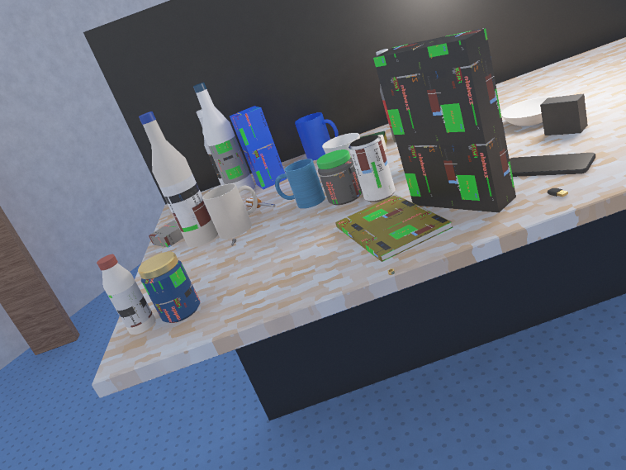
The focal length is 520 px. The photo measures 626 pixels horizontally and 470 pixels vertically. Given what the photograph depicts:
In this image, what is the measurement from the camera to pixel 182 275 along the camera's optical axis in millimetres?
863

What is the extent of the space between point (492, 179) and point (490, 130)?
7.6 cm

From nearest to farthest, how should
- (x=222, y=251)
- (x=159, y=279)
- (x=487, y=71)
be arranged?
1. (x=487, y=71)
2. (x=159, y=279)
3. (x=222, y=251)

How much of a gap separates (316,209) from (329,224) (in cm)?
10.4

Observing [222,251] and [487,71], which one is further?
[222,251]

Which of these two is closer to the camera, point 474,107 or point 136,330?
point 474,107

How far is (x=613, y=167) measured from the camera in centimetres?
86.7

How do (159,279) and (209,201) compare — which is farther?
(209,201)

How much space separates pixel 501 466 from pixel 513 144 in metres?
0.965

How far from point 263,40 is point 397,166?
0.589 meters

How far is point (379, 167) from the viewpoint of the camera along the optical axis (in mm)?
1028

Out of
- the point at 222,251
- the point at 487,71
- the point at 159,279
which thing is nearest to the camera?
the point at 487,71

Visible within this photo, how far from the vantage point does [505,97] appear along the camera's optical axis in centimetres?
141.2

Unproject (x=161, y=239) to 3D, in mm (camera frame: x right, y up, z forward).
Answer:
(-356, -10, 1223)

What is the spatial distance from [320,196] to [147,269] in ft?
1.467

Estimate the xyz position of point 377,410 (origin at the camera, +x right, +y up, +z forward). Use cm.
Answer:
(22.8, -62.7, 186.4)

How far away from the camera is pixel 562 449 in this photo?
59.18 inches

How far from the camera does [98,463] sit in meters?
2.091

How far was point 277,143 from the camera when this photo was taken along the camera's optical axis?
1.599 meters

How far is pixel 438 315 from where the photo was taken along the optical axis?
75.35 inches

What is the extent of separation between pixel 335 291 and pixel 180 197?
48.1 cm

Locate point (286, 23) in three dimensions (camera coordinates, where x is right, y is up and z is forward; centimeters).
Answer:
(-7.6, 59.8, 147.5)

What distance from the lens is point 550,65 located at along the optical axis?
1.552 metres
